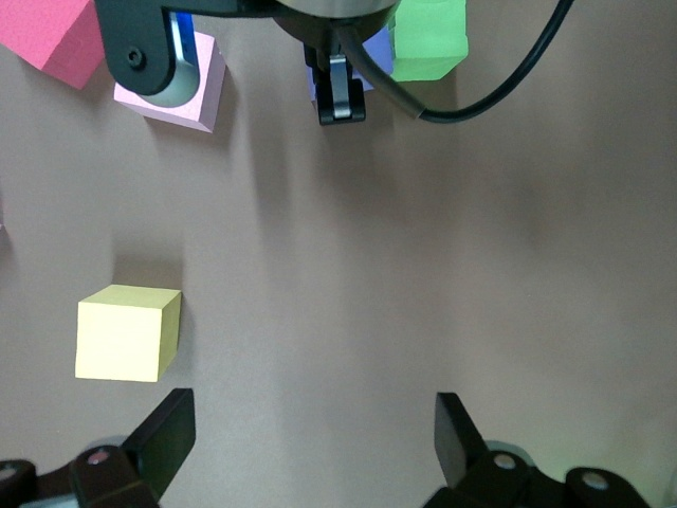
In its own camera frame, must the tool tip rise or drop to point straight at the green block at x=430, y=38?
up

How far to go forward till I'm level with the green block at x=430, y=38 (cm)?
about 16.9 cm

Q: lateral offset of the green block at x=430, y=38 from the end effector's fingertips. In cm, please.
right 7.8 cm

